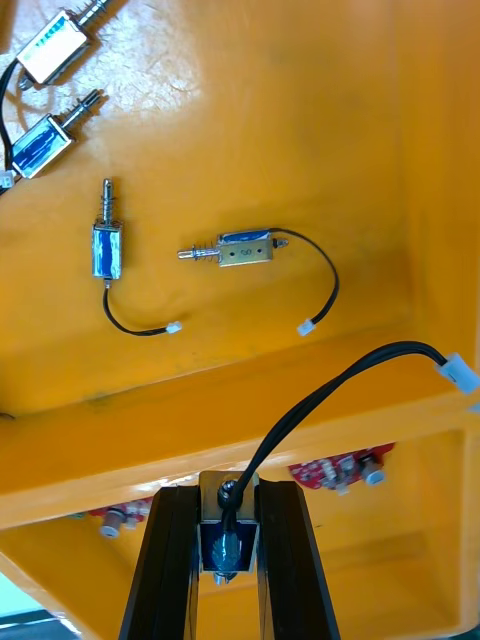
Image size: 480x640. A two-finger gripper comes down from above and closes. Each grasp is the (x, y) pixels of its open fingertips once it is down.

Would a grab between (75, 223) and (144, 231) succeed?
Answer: Yes

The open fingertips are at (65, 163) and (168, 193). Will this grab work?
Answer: No

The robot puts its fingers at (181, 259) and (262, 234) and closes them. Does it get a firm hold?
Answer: No

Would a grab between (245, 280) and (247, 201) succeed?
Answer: Yes

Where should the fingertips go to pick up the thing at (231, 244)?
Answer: [[226, 212], [235, 275]]

